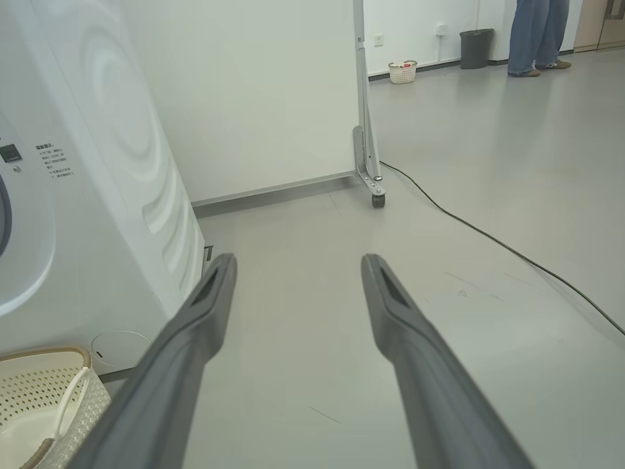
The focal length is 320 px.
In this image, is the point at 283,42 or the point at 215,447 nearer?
the point at 215,447

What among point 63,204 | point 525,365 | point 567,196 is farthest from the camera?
point 567,196

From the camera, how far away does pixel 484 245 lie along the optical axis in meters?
0.851

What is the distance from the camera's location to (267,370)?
23.43 inches

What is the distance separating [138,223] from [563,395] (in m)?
0.743

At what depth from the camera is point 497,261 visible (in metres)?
0.797

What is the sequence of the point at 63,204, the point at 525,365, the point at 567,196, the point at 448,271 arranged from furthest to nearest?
the point at 567,196, the point at 448,271, the point at 525,365, the point at 63,204

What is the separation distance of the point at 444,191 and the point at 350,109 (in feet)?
1.372

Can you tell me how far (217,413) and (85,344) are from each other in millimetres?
280

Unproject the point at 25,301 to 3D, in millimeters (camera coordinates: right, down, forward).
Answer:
(-475, 109, 474)

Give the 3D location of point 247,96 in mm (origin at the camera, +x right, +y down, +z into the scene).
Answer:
(-198, -412, 969)

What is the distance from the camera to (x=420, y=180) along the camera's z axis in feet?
4.038

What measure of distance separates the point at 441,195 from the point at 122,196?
0.965 meters

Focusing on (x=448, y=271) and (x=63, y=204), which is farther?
(x=448, y=271)

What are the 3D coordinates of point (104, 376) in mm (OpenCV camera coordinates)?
(-427, 291, 595)

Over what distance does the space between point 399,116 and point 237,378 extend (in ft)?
6.304

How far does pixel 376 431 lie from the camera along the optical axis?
0.478 meters

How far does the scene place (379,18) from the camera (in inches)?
123.83

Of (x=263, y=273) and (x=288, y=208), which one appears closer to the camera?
(x=263, y=273)

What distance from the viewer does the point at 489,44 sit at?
299.8 centimetres

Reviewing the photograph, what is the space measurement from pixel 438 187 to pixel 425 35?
282.0cm

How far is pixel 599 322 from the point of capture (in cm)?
61.3

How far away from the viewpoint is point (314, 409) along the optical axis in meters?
0.517
